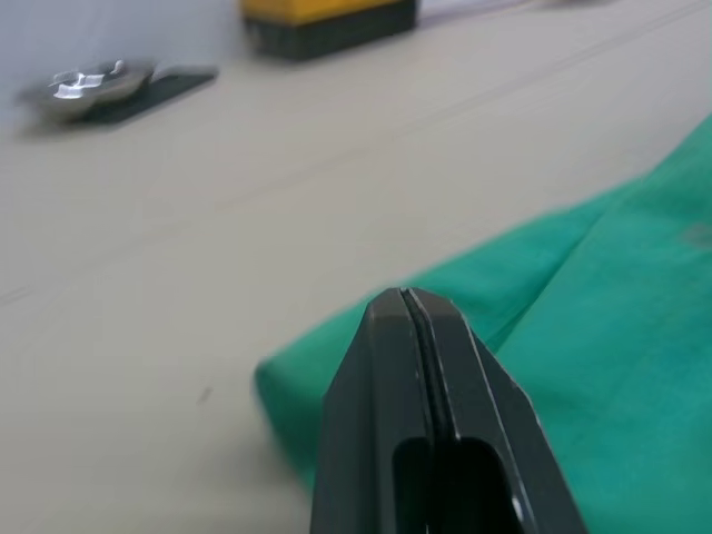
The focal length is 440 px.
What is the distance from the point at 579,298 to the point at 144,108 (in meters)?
0.482

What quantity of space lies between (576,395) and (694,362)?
0.038m

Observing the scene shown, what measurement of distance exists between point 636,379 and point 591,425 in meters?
0.023

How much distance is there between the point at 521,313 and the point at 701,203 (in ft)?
0.343

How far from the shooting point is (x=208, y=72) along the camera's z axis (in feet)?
1.855

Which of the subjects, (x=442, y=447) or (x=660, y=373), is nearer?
(x=442, y=447)

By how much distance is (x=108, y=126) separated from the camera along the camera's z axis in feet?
1.491

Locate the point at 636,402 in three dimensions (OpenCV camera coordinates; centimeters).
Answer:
(6.9, 3.3, 10.6)

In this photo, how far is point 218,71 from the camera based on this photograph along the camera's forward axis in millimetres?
572

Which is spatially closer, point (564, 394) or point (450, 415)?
point (450, 415)

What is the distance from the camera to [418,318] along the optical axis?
0.076 m

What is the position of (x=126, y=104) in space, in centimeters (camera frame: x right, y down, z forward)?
(-24.8, -17.7, 47.0)

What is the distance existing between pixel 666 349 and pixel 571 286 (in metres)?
0.030

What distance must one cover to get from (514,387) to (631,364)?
0.229ft

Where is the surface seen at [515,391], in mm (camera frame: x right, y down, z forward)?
(25, 19, 67)

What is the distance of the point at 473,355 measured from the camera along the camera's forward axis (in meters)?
0.068

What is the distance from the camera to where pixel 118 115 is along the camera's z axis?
0.449m

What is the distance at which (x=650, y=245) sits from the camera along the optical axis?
0.154m

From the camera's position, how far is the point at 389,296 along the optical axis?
87 mm

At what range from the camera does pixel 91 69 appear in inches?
19.45

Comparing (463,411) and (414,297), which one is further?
(414,297)
